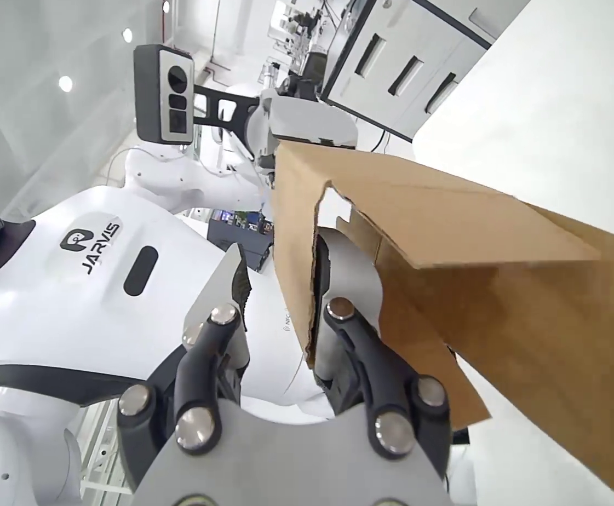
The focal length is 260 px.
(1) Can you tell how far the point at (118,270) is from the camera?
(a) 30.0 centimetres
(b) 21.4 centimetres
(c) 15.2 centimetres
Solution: (a)
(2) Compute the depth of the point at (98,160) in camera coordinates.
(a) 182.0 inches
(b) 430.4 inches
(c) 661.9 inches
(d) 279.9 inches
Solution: (a)
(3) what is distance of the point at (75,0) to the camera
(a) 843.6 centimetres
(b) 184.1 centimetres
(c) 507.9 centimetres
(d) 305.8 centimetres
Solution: (d)
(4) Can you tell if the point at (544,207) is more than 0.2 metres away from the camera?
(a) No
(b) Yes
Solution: (b)
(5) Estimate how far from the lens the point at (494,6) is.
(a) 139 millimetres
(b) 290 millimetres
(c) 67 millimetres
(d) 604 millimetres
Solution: (d)
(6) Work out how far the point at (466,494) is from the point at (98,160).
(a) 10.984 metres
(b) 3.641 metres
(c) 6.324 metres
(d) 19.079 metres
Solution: (c)
